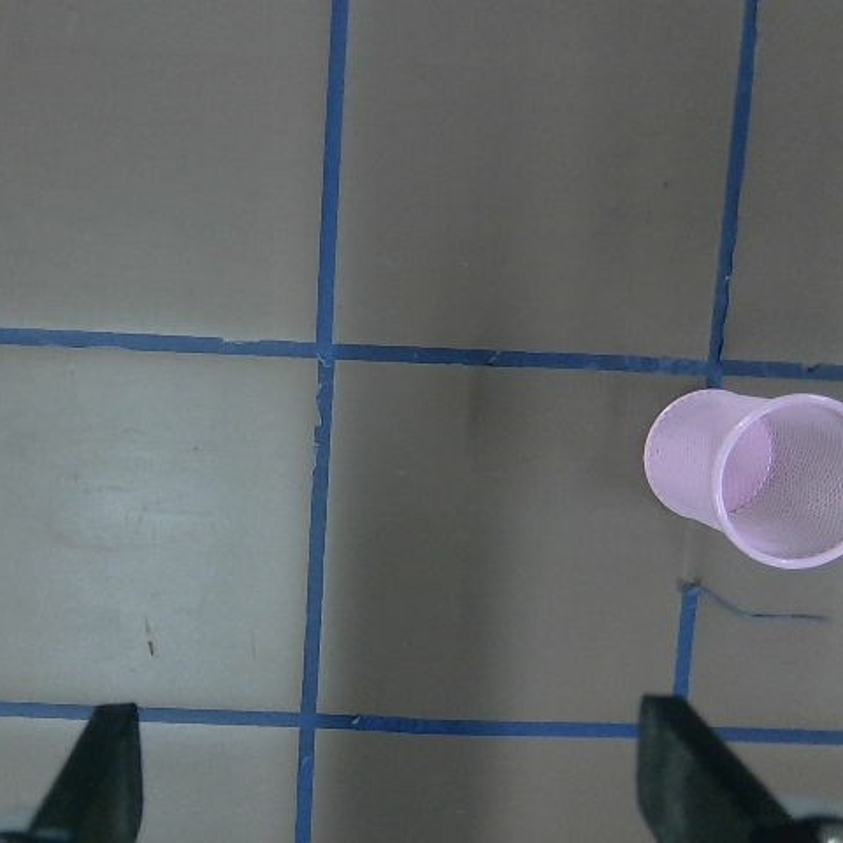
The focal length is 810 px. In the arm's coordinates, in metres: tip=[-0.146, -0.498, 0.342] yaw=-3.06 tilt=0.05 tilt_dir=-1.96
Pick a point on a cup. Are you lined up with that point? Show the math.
Cup: pixel (763, 480)
Where the gripper would land: (333, 477)
Gap right in the picture ≈ 0.270 m
Gap up in the picture ≈ -0.008 m
Picture right, in the arm's axes = (cos(yaw), sin(yaw)) = (cos(-3.06), sin(-3.06)) = (-0.997, -0.082)
Picture up, in the arm's axes = (-sin(yaw), cos(yaw)) = (0.082, -0.997)
Move = gap right × picture right + gap up × picture up = 0.270 × (-0.997, -0.082) + (-0.008) × (0.082, -0.997) = (-0.270, -0.014) m
New position = tip + move = (-0.146, -0.498) + (-0.270, -0.014) = (-0.416, -0.512) m
Distance to move = √((-0.270)² + (-0.014)²) = 0.270 m
Lined up (within 0.02 m)? 0.270 ≥ 0.02, so no
